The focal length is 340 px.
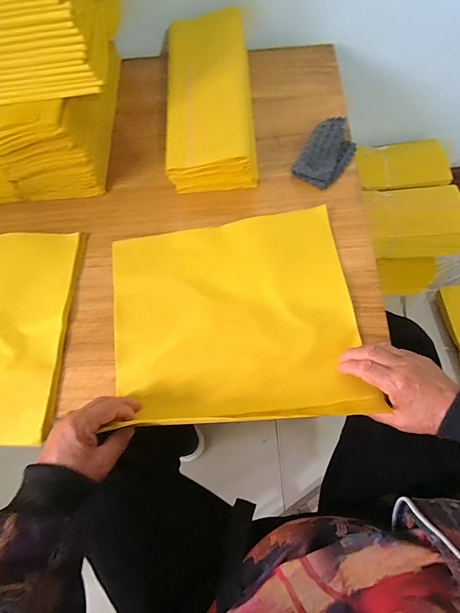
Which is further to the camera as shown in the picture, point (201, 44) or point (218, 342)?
point (201, 44)

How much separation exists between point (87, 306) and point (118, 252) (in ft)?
0.293

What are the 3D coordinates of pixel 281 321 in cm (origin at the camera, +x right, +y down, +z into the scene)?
(6.8, 2.2, 44.2)

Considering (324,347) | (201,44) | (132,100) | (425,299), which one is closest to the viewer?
(324,347)

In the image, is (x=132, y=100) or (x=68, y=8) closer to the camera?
(x=68, y=8)

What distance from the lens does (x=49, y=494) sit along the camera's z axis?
308 millimetres

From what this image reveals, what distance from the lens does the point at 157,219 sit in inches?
21.62

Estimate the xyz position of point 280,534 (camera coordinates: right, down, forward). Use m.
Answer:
(0.051, 0.233, 0.325)

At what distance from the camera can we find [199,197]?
56.1 centimetres

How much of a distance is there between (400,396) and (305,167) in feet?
1.201

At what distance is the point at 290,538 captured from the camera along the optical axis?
310 millimetres

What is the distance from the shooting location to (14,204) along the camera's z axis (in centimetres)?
59.6

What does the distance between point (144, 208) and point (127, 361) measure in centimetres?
24.8

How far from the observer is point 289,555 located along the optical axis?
29.1 cm

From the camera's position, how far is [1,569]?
261 millimetres

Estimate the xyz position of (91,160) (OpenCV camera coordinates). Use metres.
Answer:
(-0.195, -0.205, 0.530)

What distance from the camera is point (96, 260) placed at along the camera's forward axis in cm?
52.6

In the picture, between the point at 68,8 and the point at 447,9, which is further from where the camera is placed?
the point at 447,9

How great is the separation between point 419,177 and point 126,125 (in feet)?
2.153

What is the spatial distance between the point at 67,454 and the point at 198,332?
0.199 m

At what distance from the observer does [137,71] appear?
680mm

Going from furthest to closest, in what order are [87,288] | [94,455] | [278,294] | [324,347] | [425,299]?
[425,299] → [87,288] → [278,294] → [324,347] → [94,455]

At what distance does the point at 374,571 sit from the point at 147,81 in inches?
30.94
